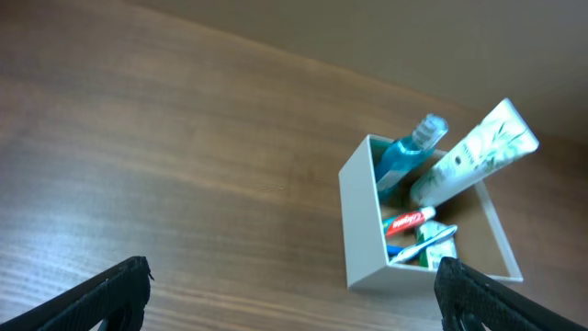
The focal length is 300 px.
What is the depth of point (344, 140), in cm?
54.9
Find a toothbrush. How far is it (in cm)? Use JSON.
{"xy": [413, 249], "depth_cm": 42.4}
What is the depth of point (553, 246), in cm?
55.0
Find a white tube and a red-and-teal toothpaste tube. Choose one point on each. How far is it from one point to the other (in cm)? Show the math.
White tube: at (501, 141), depth ≈ 35.7 cm
Red-and-teal toothpaste tube: at (402, 222), depth ≈ 44.1 cm
Difference in the image plane ≈ 14.4 cm
Depth difference = 44.1 − 35.7 = 8.4 cm
Straight-line distance = √(difference in the image plane² + depth difference²) = √(14.4² + 8.4²) = 16.7 cm
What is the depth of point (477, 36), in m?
0.60
